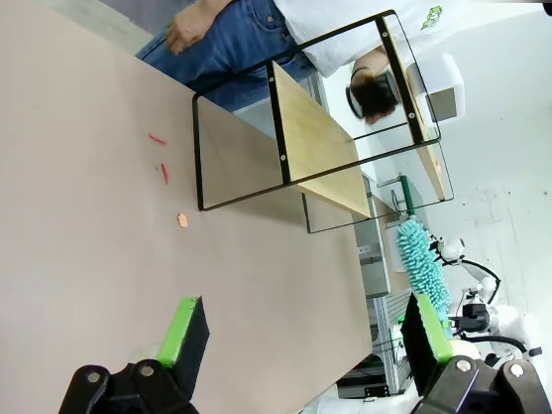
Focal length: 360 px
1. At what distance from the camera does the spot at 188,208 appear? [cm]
53.7 centimeters
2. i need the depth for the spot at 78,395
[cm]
7.9 centimeters
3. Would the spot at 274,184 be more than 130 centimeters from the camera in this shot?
no
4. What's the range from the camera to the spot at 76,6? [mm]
1101 millimeters
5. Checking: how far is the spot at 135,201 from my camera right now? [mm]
449 millimeters
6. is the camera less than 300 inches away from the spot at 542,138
yes
